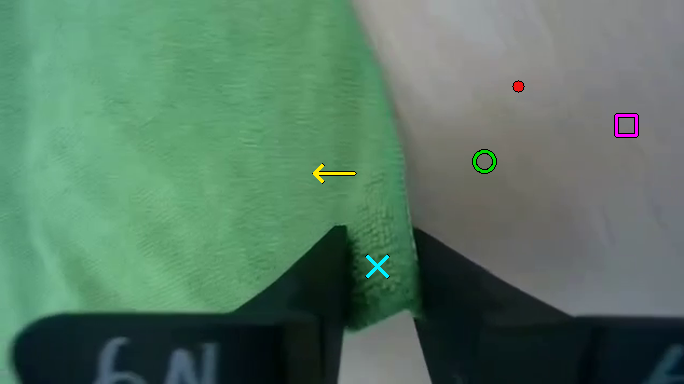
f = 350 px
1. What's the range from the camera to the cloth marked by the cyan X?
3.6 inches
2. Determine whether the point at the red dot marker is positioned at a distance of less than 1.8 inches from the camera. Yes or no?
no
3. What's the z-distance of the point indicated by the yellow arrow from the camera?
4.5 inches
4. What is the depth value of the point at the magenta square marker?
3.5 inches
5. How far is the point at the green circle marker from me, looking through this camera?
4.0 inches
